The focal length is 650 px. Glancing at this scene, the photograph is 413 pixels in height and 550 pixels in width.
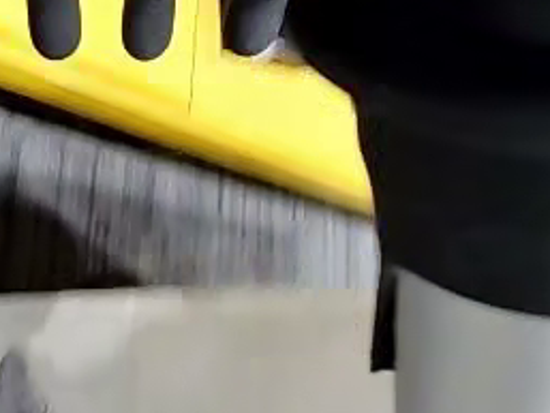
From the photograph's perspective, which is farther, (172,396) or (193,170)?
(193,170)

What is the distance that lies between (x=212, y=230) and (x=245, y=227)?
0.201 feet

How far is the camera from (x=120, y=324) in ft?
1.17

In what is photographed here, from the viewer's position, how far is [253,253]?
0.91 meters

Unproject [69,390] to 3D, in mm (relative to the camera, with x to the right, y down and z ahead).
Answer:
(-125, 114, 380)

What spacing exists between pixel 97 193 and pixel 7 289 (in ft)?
0.53

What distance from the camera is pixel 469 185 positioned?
0.08m

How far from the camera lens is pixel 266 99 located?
648 mm

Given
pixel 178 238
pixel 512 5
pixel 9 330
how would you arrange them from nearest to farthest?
pixel 512 5, pixel 9 330, pixel 178 238

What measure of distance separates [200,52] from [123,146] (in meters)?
0.23

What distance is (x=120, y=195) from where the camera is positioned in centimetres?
76.2

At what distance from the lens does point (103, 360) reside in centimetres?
36.2

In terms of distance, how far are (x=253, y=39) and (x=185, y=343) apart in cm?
20.9

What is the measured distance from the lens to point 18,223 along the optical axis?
2.148 feet

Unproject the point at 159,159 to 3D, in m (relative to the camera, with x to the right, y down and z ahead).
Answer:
(-0.147, -0.062, 0.815)

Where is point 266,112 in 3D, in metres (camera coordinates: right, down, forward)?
(-0.010, -0.093, 0.639)

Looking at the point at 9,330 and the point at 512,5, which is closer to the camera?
the point at 512,5

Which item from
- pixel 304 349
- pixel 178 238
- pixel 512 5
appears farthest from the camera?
pixel 178 238

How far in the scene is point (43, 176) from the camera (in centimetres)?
68.8

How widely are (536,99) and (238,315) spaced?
24.9cm

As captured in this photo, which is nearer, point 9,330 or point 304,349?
point 304,349

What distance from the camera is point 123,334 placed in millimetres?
356

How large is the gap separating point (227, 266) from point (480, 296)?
2.568ft
